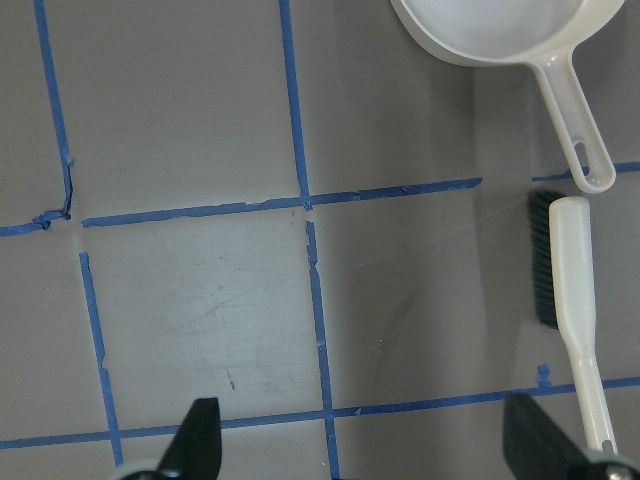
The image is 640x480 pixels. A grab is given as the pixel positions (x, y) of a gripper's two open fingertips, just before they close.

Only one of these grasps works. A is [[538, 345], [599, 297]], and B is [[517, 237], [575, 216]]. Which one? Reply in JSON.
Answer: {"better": "A", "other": "finger_hits_object"}

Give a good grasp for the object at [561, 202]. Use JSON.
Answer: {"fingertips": [[538, 333], [597, 319]]}

